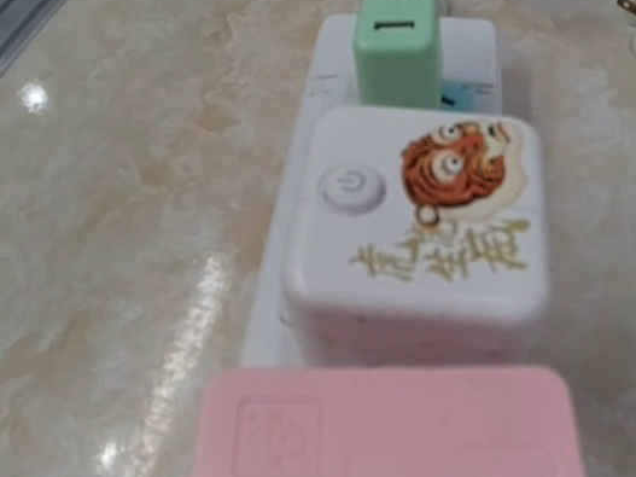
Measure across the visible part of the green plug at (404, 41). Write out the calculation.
Physical span: about 2.7 cm
Opposite edges: (352, 43), (440, 40)
Span in the image = sqrt((440 - 352)^2 + (43 - 40)^2) = 88 px
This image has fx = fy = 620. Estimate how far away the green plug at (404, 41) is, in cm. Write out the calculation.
Depth = focal length * physical span / span in the image = 620 * 2.7 / 88 = 19.0 cm
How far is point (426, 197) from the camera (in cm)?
13.2
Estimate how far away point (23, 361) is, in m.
0.210
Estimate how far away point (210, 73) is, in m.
0.290
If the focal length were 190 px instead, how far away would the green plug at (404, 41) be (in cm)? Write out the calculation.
Depth = focal length * physical span / span in the image = 190 * 2.7 / 88 = 5.8 cm
